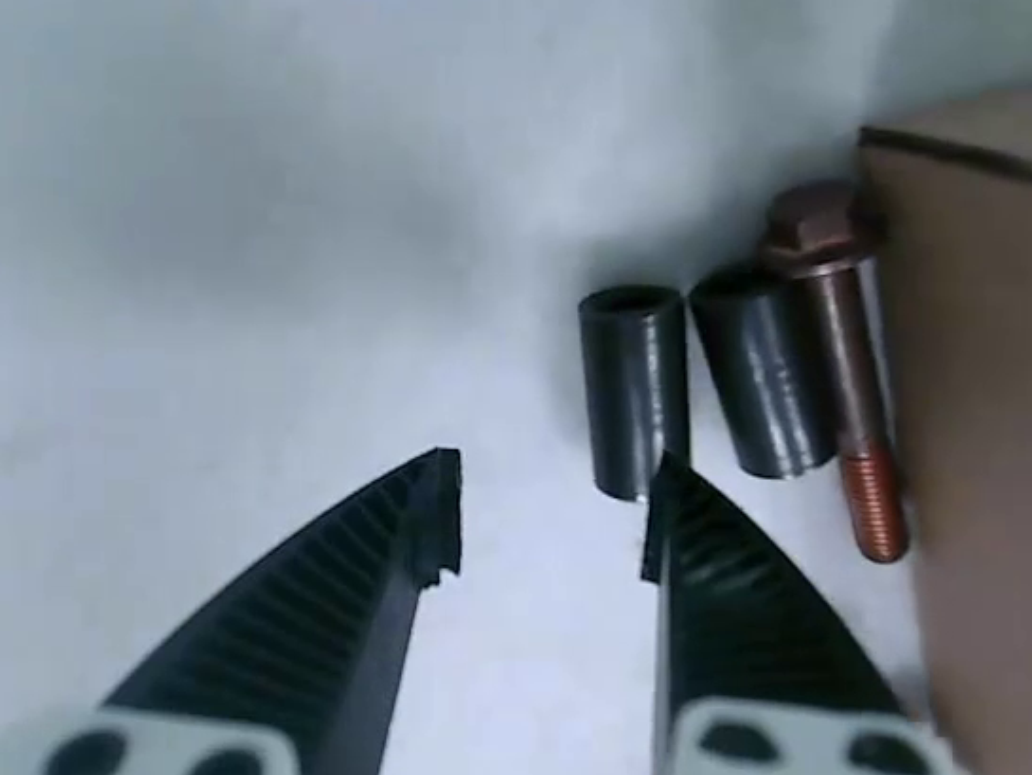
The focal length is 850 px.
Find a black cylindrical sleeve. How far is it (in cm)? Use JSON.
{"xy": [762, 368], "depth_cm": 14.3}
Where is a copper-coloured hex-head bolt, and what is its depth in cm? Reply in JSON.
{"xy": [834, 360], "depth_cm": 14.4}
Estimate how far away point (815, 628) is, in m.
0.094
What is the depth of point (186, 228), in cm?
14.3
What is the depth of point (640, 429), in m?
0.146
